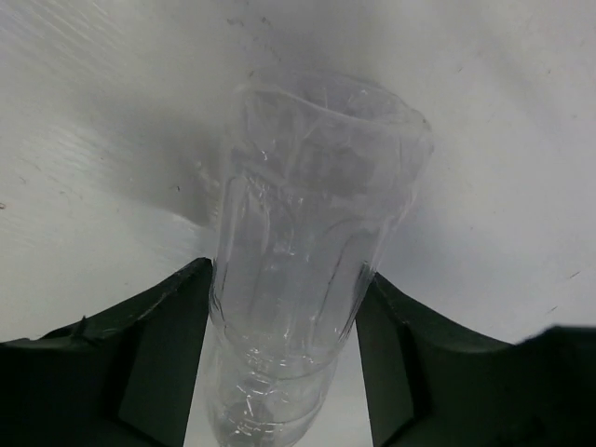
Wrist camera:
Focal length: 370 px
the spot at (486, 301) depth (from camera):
23.8 cm
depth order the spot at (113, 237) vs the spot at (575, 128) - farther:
the spot at (575, 128)
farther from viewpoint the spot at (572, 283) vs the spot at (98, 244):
the spot at (572, 283)
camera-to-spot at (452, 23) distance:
13.1 cm
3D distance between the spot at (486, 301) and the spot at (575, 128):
11.6 cm
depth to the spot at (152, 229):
15.1 cm
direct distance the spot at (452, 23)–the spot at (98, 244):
16.1 cm
